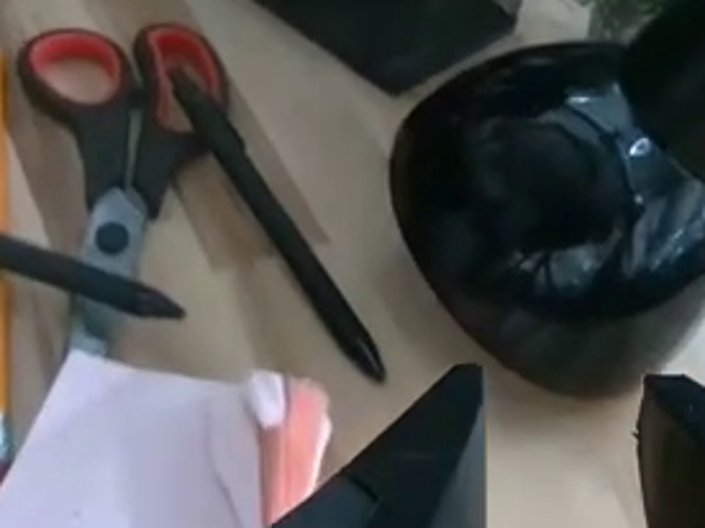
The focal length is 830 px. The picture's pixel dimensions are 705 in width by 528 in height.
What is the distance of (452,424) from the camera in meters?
0.085

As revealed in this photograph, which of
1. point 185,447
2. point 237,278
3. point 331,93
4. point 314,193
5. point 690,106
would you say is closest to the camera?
point 690,106

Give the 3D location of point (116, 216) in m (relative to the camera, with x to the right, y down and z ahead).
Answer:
(-0.075, -0.016, 0.287)

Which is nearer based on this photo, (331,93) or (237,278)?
(237,278)

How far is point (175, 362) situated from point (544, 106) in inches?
5.33

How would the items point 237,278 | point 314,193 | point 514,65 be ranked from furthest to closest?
point 314,193 > point 237,278 > point 514,65

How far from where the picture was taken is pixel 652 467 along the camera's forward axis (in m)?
0.090

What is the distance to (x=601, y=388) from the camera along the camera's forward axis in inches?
10.16

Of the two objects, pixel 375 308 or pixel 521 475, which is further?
pixel 375 308

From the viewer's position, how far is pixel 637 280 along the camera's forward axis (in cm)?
24.2

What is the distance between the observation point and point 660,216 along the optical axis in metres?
0.240

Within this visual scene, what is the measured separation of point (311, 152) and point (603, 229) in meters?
0.134

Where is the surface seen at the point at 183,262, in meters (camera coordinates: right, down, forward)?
(-0.054, -0.001, 0.286)

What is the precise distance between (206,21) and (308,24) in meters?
0.044

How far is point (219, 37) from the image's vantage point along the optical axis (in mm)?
371

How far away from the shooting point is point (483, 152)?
252 mm

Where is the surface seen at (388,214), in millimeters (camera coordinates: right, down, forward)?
(15, -19, 317)

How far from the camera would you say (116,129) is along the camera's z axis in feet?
1.020

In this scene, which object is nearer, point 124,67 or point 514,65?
point 514,65

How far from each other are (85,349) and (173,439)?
4.2 cm

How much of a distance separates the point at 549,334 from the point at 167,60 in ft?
0.641

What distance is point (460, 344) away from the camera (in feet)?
0.930

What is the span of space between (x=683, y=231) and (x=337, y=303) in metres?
0.113
